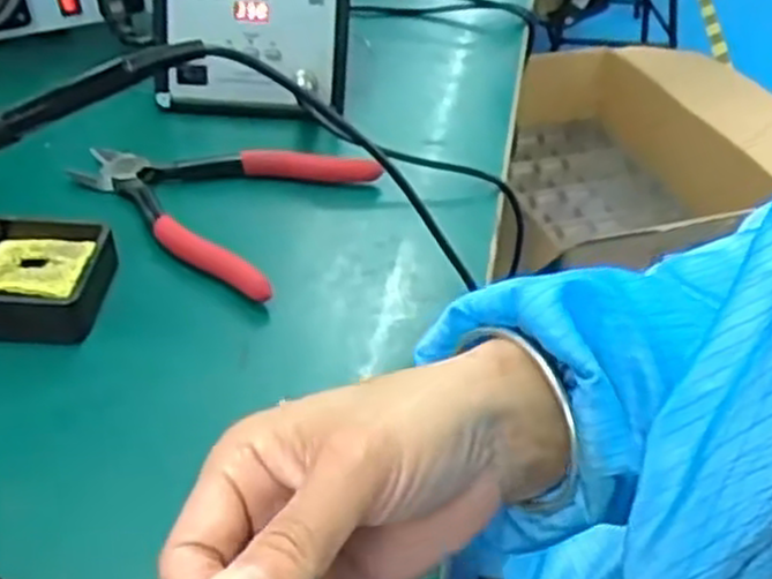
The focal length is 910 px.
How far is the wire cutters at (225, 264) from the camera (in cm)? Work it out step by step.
Endpoints: (69, 174), (379, 179)
Actual span ≈ 18.4 cm
Span in the image = √((379 - 69)² + (179 - 174)²) = 310 px
Depth = focal length · actual span / span in the image = 910 · 18.4 / 310 = 54.0 cm
